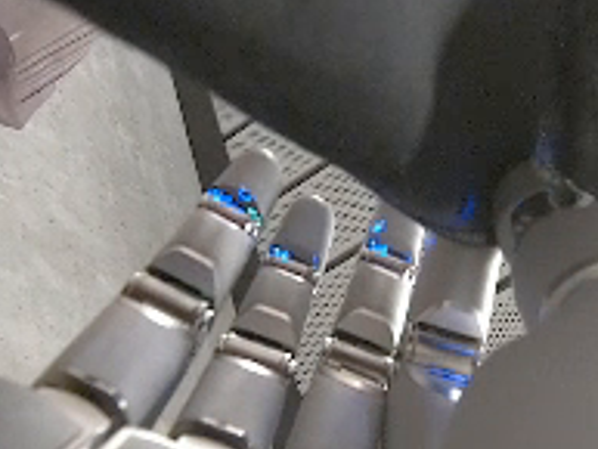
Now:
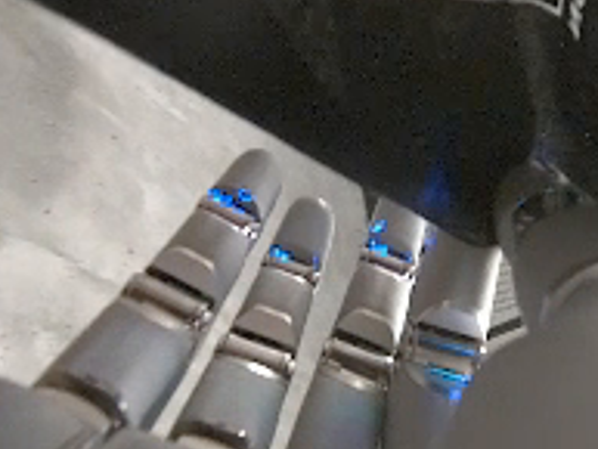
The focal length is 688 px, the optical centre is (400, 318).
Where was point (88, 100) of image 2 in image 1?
out of view
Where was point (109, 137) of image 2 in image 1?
out of view
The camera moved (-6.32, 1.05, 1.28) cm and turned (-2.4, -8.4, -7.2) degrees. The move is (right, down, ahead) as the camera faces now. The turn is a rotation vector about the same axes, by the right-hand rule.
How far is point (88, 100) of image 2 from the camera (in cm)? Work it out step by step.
Match in image 1: out of view, so can't triangulate
Depth ~ 75.0 cm
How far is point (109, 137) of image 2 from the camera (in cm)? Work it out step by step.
Match in image 1: out of view, so can't triangulate
Depth ~ 75.9 cm
